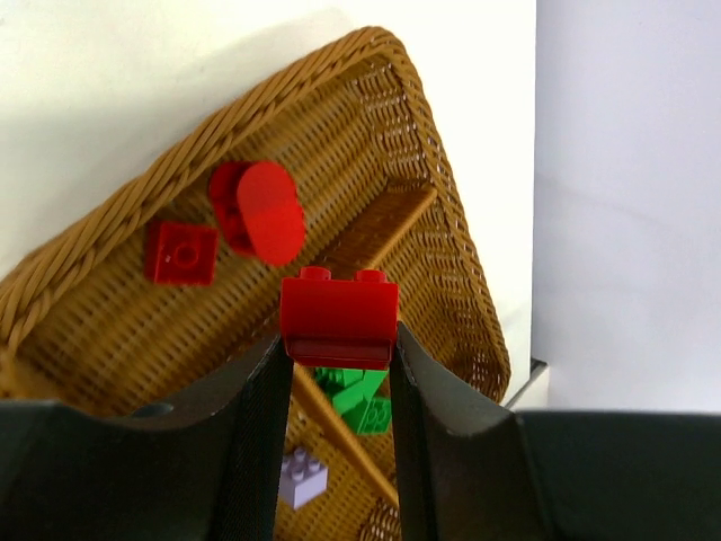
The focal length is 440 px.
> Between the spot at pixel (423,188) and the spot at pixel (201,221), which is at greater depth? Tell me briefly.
I'd go with the spot at pixel (423,188).
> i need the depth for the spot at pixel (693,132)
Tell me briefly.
Maybe 48.5 centimeters.
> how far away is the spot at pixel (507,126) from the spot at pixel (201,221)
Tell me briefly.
About 39.5 centimeters apart.
